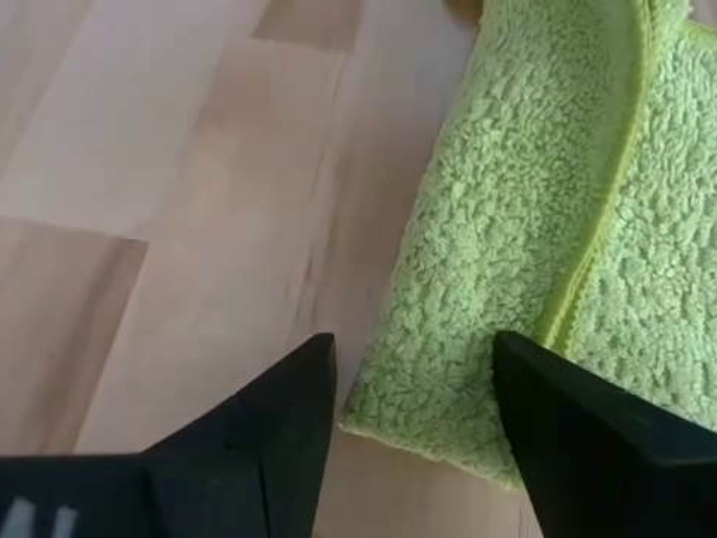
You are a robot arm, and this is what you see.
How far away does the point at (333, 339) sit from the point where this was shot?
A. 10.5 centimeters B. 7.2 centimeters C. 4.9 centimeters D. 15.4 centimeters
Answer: A. 10.5 centimeters
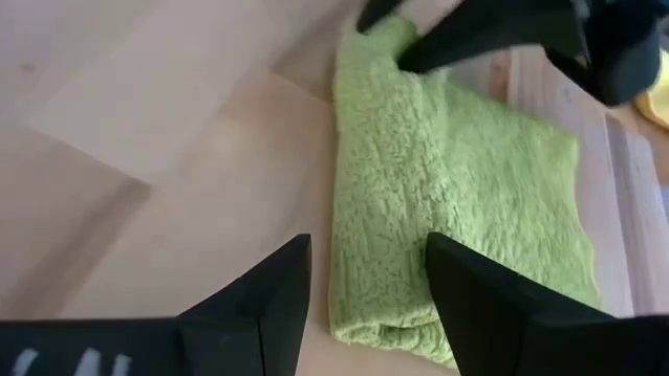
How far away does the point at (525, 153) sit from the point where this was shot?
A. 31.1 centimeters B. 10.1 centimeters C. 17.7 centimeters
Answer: C. 17.7 centimeters
